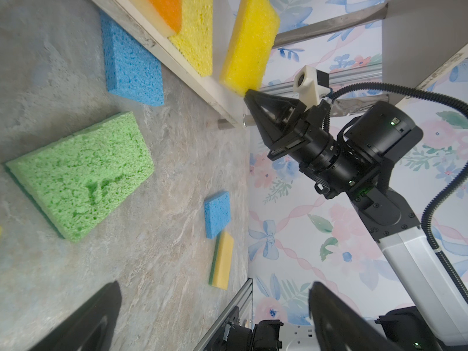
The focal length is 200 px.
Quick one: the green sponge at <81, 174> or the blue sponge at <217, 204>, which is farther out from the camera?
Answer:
The blue sponge
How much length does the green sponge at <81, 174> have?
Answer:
4.5 inches
